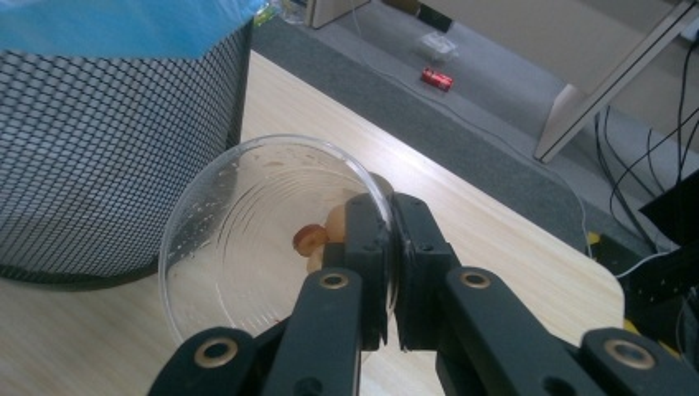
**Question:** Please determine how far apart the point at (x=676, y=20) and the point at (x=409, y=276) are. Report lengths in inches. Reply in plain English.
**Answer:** Straight line: 54.5 inches.

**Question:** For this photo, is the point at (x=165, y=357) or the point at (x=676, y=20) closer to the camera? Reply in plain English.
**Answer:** It looks like the point at (x=165, y=357) is nearer.

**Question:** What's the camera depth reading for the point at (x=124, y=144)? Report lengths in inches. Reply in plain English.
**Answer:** That's 6.3 inches.

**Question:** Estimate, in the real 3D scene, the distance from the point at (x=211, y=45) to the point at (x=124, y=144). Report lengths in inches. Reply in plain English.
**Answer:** They're about 3.8 inches apart.

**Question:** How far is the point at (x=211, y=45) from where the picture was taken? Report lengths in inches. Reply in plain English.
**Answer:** It's 3.6 inches away.

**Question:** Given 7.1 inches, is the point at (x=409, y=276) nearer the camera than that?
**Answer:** yes

